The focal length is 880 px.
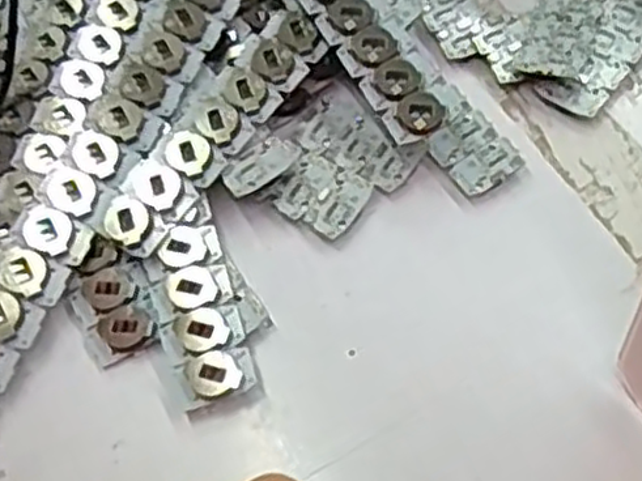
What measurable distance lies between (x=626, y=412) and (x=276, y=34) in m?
0.213

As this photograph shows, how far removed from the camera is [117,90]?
37.9 centimetres

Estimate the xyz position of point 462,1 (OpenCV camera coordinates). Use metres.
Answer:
(0.065, -0.110, 0.406)

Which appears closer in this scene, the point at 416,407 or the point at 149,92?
the point at 416,407

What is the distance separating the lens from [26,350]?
343mm

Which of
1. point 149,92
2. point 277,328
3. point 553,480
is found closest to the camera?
point 553,480

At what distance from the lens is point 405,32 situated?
0.381 metres

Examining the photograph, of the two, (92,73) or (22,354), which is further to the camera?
(92,73)

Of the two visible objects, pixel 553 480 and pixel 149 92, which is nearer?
pixel 553 480

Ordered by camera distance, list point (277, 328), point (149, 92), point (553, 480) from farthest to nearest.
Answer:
1. point (149, 92)
2. point (277, 328)
3. point (553, 480)

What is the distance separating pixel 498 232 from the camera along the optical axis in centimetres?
34.4

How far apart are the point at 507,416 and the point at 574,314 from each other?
48 millimetres

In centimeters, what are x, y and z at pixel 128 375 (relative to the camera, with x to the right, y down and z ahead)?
(-7.1, 5.1, 33.9)

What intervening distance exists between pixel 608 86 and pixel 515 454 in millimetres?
169

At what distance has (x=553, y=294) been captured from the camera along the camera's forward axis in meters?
0.327

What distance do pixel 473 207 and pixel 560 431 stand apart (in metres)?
0.099

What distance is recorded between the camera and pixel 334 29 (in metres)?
0.374

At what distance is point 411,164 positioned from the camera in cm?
36.5

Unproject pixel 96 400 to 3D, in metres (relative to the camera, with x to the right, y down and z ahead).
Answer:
(-0.083, 0.060, 0.337)

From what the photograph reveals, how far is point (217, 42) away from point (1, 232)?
0.119 metres

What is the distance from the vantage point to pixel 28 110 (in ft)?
1.264

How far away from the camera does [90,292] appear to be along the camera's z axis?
1.157 feet

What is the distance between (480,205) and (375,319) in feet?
0.213
